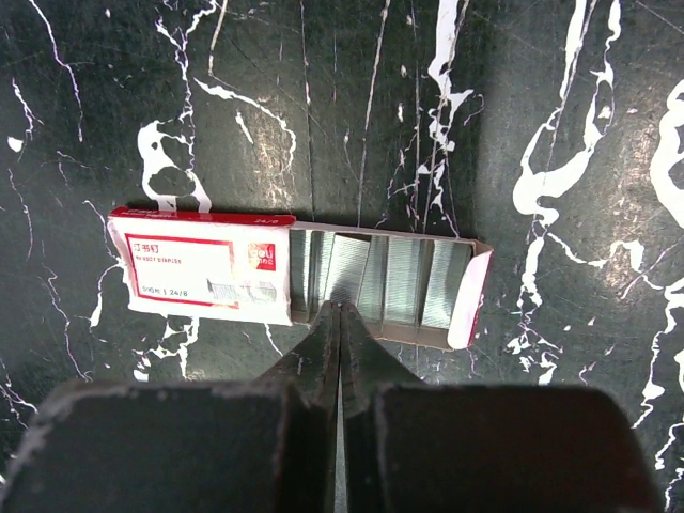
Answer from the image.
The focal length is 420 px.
line length the surface at (48, 344) to the surface at (104, 253) = 63 mm
line length the surface at (590, 126) to the surface at (251, 196) = 111 mm
line length the surface at (274, 135) to the surface at (298, 67) = 23 mm
distance camera to the surface at (274, 135) = 140 mm
range to the surface at (298, 67) = 130 mm
range to the surface at (607, 241) = 137 mm
deeper object, the surface at (590, 126) vs the surface at (251, 196) = the surface at (251, 196)
